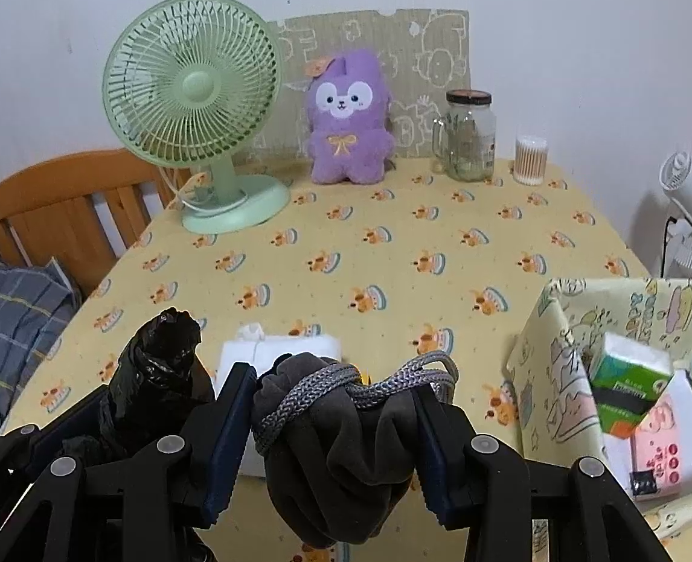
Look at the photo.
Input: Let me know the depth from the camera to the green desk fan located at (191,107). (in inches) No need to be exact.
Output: 14 in.
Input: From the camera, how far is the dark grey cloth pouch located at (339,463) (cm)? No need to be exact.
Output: 9 cm.
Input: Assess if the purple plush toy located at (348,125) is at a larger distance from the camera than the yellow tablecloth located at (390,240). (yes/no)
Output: Yes.
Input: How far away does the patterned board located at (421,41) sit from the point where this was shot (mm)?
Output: 522 mm.
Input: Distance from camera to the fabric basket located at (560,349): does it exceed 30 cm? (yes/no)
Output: No.
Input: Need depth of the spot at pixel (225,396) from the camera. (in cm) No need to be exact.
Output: 9 cm.
